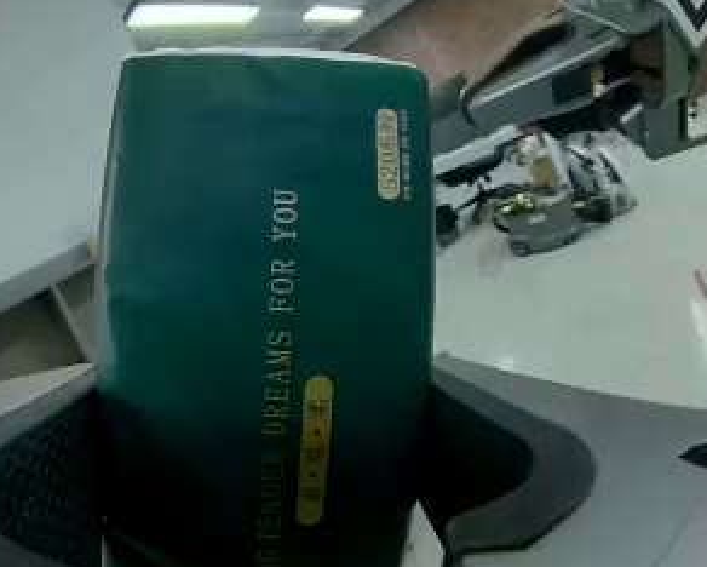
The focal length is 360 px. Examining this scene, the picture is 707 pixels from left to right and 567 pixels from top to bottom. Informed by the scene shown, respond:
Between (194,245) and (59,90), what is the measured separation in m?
1.213

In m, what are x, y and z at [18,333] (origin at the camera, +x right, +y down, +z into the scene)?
(-0.804, 0.179, 0.685)

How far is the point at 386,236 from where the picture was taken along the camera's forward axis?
0.100 metres

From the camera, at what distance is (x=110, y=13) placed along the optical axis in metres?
0.899

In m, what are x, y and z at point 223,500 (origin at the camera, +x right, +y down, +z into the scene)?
(-0.031, 0.059, 0.092)

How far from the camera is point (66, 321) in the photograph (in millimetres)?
714

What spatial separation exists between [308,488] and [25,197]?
3.503ft

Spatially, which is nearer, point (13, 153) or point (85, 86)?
point (13, 153)

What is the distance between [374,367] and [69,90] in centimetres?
125.5

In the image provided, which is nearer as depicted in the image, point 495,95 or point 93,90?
point 495,95

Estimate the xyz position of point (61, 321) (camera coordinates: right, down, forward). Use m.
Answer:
(-0.741, 0.142, 0.780)

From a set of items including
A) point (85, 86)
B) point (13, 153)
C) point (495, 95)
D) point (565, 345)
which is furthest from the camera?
point (565, 345)

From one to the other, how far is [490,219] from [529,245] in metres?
0.892

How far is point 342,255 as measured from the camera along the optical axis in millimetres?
96

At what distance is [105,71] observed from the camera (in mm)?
894

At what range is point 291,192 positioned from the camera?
0.091 m

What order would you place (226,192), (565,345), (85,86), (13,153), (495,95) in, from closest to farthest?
(226,192)
(495,95)
(13,153)
(85,86)
(565,345)

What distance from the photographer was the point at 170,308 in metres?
0.086

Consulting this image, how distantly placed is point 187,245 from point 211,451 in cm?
5.4

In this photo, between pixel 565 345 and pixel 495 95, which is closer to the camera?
pixel 495 95

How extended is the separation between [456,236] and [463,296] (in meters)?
1.043

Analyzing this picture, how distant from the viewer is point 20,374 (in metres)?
0.683

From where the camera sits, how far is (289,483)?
0.096 m
